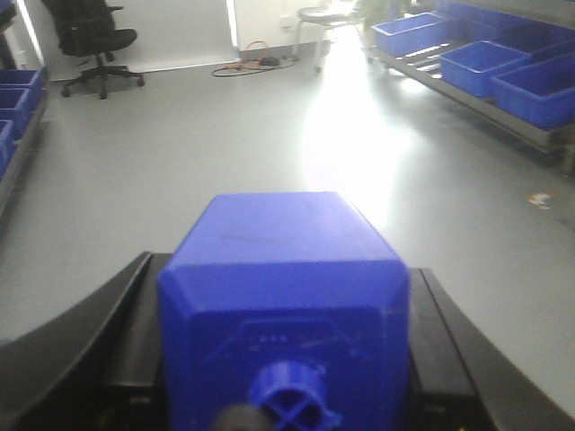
Looking at this photo, what's the depth of the surface at (408, 241)? 1.72 m from the camera.
What's the camera's distance to the surface at (199, 160)? Maybe 2.46 m.
In terms of distance from the camera, does the surface at (119, 217) exceed the surface at (304, 282)? (yes/no) yes
Say whether the surface at (346, 335) is located less than 0.1 m from the camera that shot this. (yes/no) yes
Measure the surface at (304, 282) to the surface at (399, 172), straight line. About 2.20 m, straight-line.
Distance of the surface at (399, 172) from the lens? Around 2.18 m.
Could you check if the surface at (552, 316) is closer to the camera than 2.8 m? (yes/no) yes
